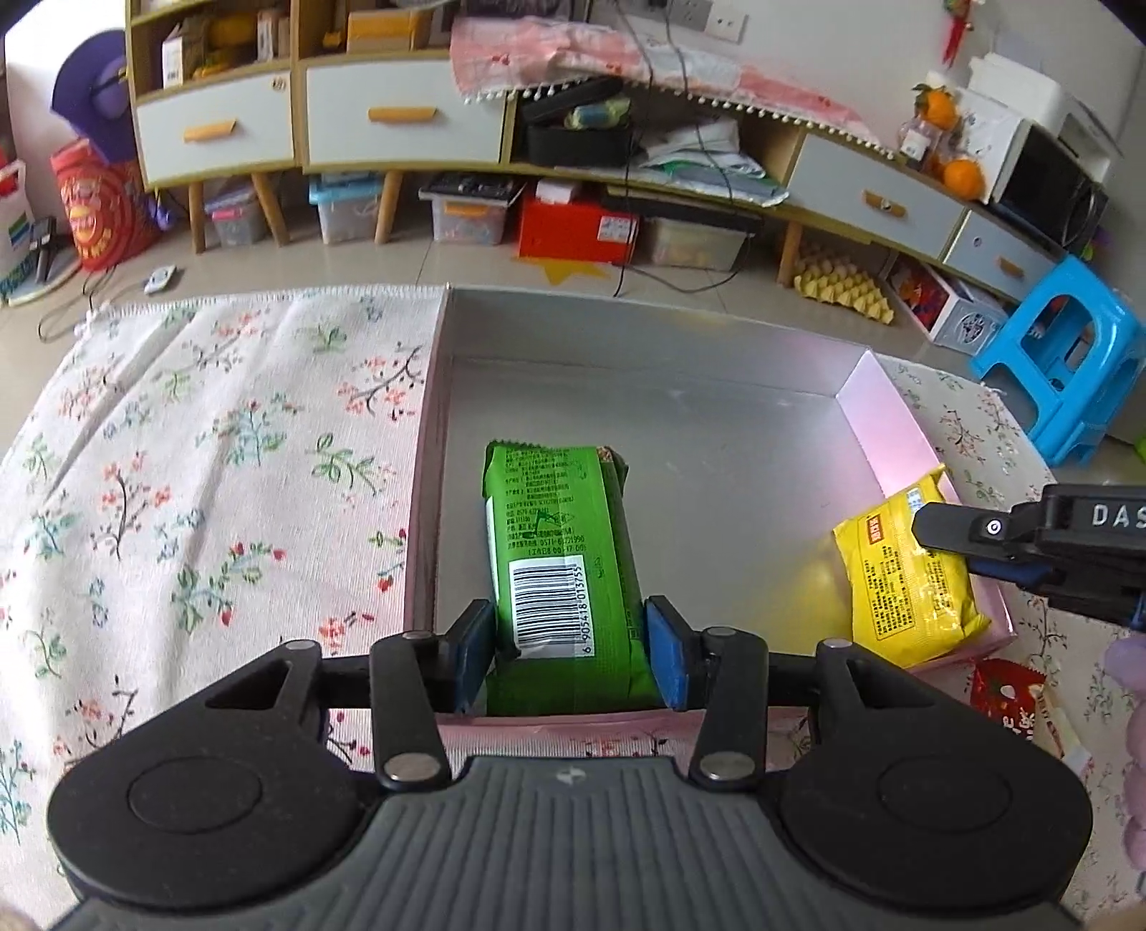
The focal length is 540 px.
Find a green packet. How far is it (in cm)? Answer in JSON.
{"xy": [571, 619], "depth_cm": 13.9}
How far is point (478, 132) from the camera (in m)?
0.77
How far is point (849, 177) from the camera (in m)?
0.82
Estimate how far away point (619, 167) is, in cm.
83.5
